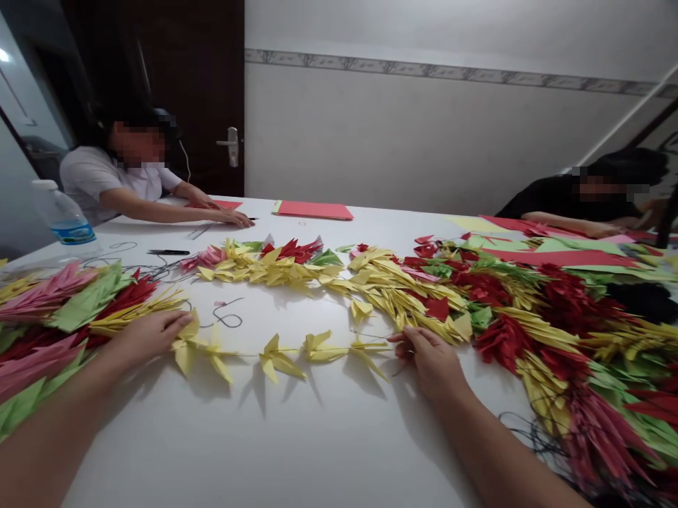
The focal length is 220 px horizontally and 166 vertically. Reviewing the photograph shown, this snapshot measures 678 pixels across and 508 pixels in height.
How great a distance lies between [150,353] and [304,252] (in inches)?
16.32

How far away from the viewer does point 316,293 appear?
472 mm

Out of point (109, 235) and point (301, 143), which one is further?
point (301, 143)

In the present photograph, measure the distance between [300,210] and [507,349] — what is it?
0.830 metres

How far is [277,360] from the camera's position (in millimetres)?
300

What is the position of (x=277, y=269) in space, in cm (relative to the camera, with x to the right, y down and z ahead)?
(-13.6, 4.4, 47.2)

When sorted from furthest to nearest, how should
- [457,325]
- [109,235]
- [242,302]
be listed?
[109,235]
[457,325]
[242,302]

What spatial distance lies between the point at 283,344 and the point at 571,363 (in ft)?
1.323

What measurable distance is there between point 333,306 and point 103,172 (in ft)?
2.778

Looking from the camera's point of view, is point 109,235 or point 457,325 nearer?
point 457,325

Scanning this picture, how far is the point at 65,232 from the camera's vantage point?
1.121 ft

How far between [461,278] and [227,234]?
647 millimetres

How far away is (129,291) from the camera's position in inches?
12.28

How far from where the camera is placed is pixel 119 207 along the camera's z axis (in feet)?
1.868

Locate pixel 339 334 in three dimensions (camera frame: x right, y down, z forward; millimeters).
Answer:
(-2, 174, 376)

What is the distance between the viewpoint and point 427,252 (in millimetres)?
757

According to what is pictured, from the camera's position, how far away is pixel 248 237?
0.666 metres

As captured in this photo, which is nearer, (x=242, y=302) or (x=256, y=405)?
(x=256, y=405)

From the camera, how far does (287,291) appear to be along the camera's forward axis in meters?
0.455

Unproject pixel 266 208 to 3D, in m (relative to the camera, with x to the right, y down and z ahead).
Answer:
(-0.322, -0.268, 0.942)

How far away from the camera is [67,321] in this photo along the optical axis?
0.744 feet

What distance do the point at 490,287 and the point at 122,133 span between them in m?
1.159

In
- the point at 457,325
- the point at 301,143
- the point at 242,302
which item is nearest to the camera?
the point at 242,302
